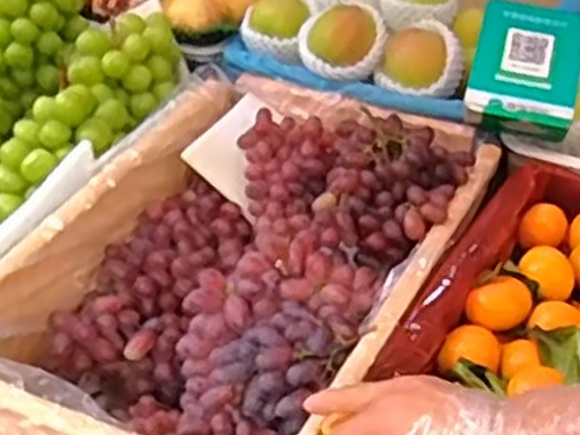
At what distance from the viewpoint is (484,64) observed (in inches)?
37.24

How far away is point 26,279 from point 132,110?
262 mm

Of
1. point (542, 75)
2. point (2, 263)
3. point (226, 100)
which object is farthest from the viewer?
point (226, 100)

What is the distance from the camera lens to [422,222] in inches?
33.06

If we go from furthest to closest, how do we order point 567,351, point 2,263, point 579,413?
point 2,263 > point 567,351 > point 579,413

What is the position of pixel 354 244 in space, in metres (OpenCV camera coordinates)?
(0.060, 0.025, 0.856)

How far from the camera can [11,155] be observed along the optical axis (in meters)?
0.961

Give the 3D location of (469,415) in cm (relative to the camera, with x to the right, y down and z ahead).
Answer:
(11.0, 12.1, 55.9)

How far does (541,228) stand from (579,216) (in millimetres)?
39

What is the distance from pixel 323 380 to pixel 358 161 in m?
0.223

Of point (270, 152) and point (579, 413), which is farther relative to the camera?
point (270, 152)

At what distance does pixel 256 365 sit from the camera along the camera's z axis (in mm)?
741

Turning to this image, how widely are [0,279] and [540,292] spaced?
0.472 m

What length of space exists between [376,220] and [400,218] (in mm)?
23

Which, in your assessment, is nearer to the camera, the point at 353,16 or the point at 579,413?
the point at 579,413

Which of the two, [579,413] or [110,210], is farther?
[110,210]

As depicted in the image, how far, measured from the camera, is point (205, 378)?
0.814m

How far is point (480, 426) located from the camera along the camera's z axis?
55.1 cm

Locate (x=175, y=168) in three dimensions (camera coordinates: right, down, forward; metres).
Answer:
(-0.116, -0.050, 0.984)

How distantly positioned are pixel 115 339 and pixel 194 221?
0.494 ft

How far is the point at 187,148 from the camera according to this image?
972 millimetres

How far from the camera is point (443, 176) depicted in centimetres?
87.9

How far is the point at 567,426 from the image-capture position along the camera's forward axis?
1.654 feet
